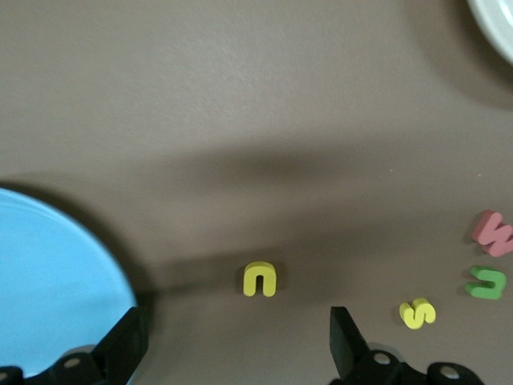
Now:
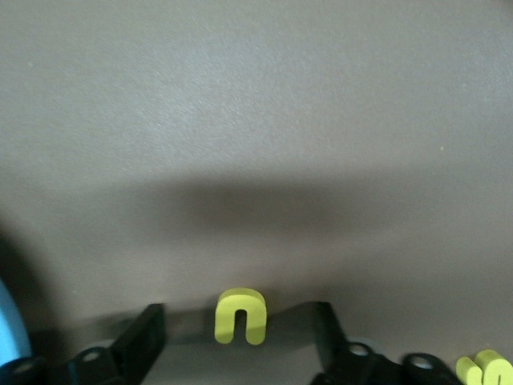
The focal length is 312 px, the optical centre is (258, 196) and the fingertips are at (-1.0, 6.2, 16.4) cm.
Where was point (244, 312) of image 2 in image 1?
[262, 277]
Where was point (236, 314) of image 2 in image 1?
[257, 278]
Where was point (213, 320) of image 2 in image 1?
[242, 281]
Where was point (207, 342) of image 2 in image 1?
[238, 295]
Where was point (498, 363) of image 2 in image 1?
[425, 306]
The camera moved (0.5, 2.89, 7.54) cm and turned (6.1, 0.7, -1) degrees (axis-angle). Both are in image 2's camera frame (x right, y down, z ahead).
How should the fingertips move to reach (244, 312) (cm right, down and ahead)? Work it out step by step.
Match in image 1: (262, 277)
Lens distortion: small, but the shift is too small to rely on once the turn is undone
Estimated depth ~ 14.7 cm
Right of the camera = (x - centre x) * depth / focal length = (244 - 258) * 14.7 / 312 = -0.7 cm
Down from the camera = (y - centre y) * depth / focal length = (312 - 196) * 14.7 / 312 = 5.5 cm
From the fingertips = (right, down, depth) - fingertips = (-0.7, 5.5, 14.7) - (-1.0, 6.2, 16.4) = (0.3, -0.7, -1.7) cm
If I closed now, would that point be between the fingertips? yes
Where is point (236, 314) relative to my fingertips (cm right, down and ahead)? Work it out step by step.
Match in image 1: (257, 278)
Lens distortion: small
With the camera's turn undone = (257, 278) rotated by (-6.1, -0.7, 1) degrees = (251, 315)
Disparity in x = 251 - 236 = 15 px
Pixels from centre = 251 - 258 = -7 px
Depth = (focal length * move right - pixels from centre * move ahead) / disparity = (312 * 0.5 - (-7) * 7.54) / 15 = (156 - (-52.78)) / 15 = 208.78 / 15 = 13.9 cm
Right of the camera = (x - centre x) * depth / focal length = (236 - 258) * 13.9 / 312 = -1.0 cm
Down from the camera = (y - centre y) * depth / focal length = (314 - 196) * 13.9 / 312 = 5.3 cm
From the fingertips = (right, down, depth) - fingertips = (-1.0, 5.3, 13.9) - (-1.0, 6.2, 16.4) = (0.0, -0.9, -2.5) cm
If I closed now, would that point be between the fingertips? maybe
